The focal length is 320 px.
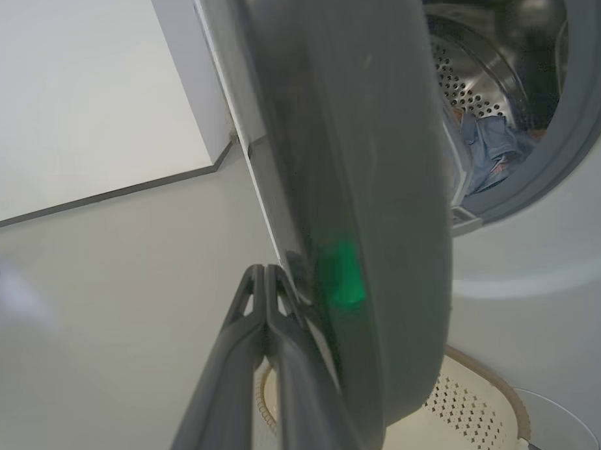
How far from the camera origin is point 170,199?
1710 mm

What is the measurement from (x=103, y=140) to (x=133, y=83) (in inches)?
15.11

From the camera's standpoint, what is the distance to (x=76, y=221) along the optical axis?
1804mm

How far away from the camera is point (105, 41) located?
4.926 feet

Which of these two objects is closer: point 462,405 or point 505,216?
point 505,216

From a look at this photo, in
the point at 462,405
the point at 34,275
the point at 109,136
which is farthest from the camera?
the point at 109,136

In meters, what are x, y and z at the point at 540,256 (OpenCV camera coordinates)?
(0.230, 0.031, 0.335)

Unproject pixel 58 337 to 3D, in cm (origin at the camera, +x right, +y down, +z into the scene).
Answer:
(-76.1, 35.4, 87.4)

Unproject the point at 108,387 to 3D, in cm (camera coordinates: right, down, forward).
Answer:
(-46.2, 39.6, 68.3)

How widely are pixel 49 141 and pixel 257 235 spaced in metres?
1.534

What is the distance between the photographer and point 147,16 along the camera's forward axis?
147.1cm

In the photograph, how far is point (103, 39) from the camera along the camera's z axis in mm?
1498

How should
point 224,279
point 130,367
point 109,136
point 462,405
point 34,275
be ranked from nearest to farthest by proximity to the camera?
point 462,405 → point 130,367 → point 224,279 → point 34,275 → point 109,136

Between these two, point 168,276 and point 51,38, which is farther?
point 51,38

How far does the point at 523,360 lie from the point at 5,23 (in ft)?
7.651

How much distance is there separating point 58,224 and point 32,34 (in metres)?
1.052

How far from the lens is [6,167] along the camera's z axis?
1765mm

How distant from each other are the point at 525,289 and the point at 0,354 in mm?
1349

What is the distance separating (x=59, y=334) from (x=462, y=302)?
1.105 m

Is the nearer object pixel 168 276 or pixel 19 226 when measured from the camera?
pixel 168 276

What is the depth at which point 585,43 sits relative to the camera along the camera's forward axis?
0.785 feet

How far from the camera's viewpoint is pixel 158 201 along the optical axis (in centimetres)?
172.4

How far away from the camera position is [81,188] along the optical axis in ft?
6.088
